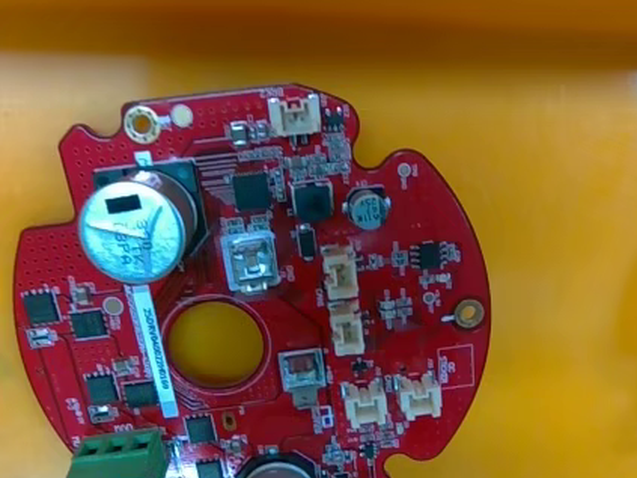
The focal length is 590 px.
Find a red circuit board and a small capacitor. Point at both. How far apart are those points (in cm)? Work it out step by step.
Red circuit board: pixel (420, 327), depth ~ 11.8 cm
Small capacitor: pixel (368, 210), depth ~ 10.3 cm
Gap across the image ~ 2.3 cm
Depth gap = 11.8 - 10.3 = 1.5 cm
Distance = sqrt(gap across the image**2 + depth gap**2) = sqrt(2.3**2 + 1.5**2) = 2.7 cm
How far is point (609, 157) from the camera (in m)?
0.131
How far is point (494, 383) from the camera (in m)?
0.144
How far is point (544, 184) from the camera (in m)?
0.129
